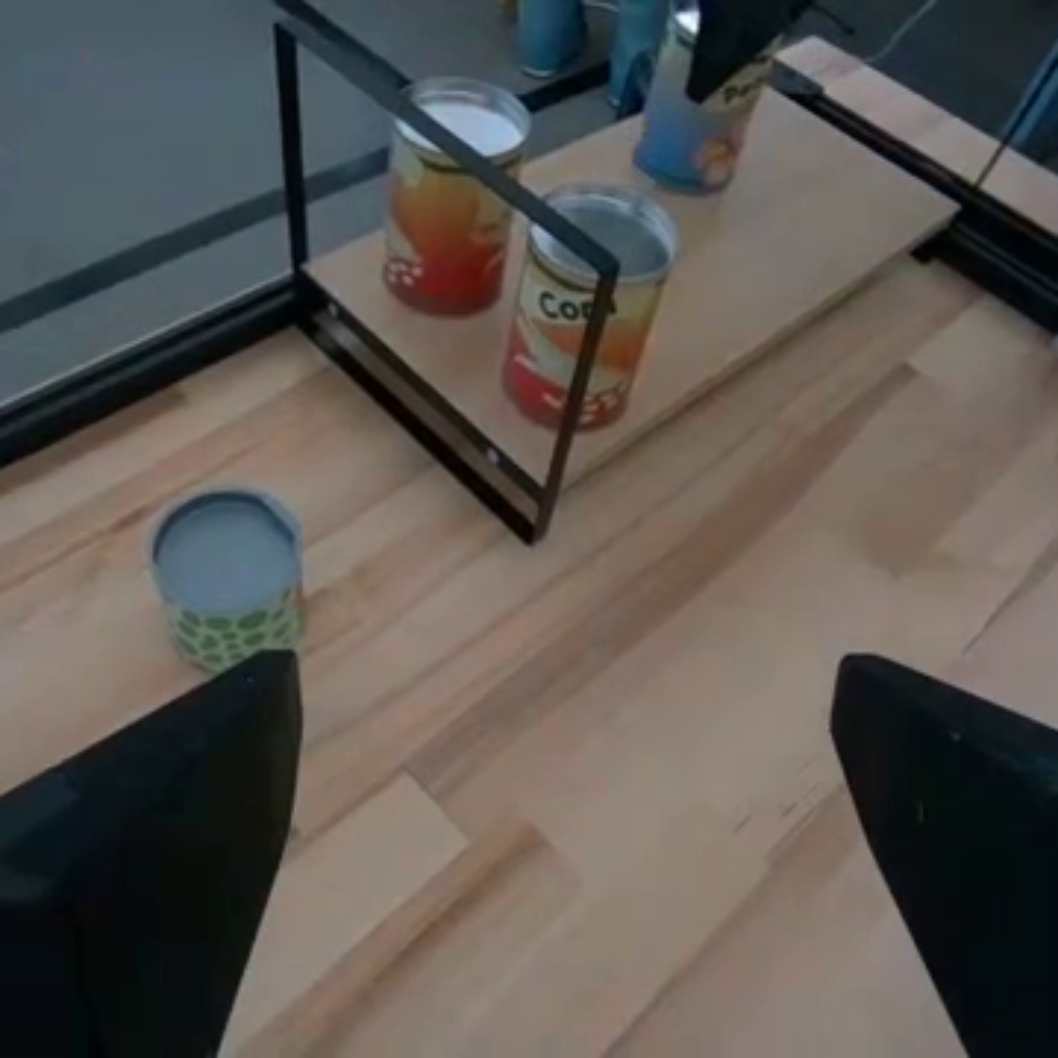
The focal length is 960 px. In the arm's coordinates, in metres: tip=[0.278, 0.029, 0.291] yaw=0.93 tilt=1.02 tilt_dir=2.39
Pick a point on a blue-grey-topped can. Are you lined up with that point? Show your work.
Blue-grey-topped can: at (227, 533)
Spot straight below the gripper: below the picture
Gap right in the picture: about -0.086 m
Gap up in the picture: about 0.203 m
Picture right, in the arm's axes = (cos(yaw), sin(yaw)) = (cos(0.93), sin(0.93)) = (0.598, 0.802)
Picture up, in the arm's axes = (-sin(yaw), cos(yaw)) = (-0.802, 0.598)
Move = gap right * picture right + gap up * picture up = -0.086 * (0.598, 0.802) + 0.203 * (-0.802, 0.598) = (-0.214, 0.052) m
Goal = tip + move = (0.278, 0.029) + (-0.214, 0.052) = (0.064, 0.081) m
Length of the move = sqrt((-0.214)^2 + 0.052^2) = 0.220 m
Lined up (within 0.02 m)? 0.220 >= 0.02, so no
